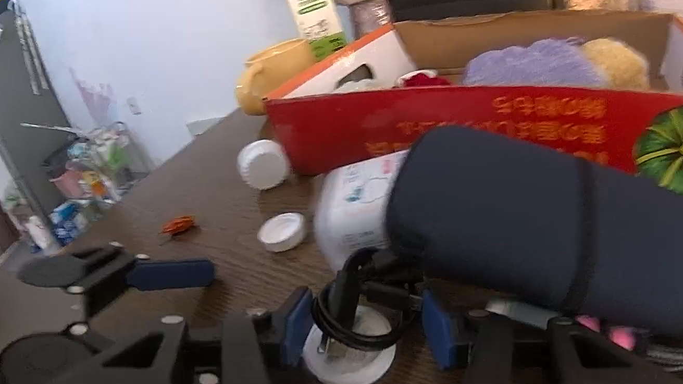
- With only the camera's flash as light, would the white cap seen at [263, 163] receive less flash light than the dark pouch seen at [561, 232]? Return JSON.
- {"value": "yes"}
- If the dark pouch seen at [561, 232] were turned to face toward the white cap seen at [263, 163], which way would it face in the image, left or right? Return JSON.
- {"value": "left"}
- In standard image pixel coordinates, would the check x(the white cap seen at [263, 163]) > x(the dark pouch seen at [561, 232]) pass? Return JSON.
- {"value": "no"}
